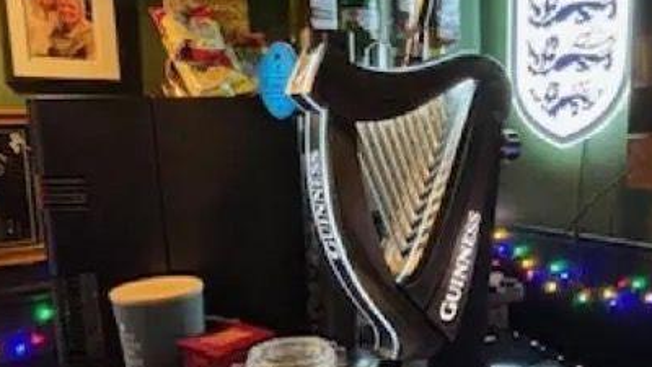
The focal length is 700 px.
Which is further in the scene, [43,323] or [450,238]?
[43,323]

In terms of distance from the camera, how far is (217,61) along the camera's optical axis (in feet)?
6.94

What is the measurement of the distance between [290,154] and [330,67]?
0.75 metres

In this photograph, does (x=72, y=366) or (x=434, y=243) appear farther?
(x=72, y=366)

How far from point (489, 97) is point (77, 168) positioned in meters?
0.88

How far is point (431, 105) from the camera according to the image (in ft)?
3.98

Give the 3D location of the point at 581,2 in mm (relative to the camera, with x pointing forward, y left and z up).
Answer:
(2262, -832, 589)

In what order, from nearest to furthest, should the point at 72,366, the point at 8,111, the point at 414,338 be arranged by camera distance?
the point at 414,338 → the point at 72,366 → the point at 8,111

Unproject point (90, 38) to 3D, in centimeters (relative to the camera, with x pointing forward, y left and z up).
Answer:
(210, 60, 37)

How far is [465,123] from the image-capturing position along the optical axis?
1.18 metres

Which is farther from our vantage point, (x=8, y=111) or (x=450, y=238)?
(x=8, y=111)

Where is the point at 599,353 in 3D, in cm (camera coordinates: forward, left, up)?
(217, -90, -56)

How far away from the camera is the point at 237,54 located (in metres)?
2.22

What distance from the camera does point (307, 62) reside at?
3.47 ft

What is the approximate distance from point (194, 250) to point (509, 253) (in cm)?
133

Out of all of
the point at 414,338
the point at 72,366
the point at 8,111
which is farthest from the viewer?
the point at 8,111

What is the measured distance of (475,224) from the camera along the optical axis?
114 cm

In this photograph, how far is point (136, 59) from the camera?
2.16m

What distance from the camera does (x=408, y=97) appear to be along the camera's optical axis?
1.12m

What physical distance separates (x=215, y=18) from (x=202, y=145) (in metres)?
0.64

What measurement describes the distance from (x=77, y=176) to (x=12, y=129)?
53 cm

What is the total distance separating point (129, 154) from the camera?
64.3 inches

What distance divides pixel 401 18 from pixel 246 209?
0.94 meters
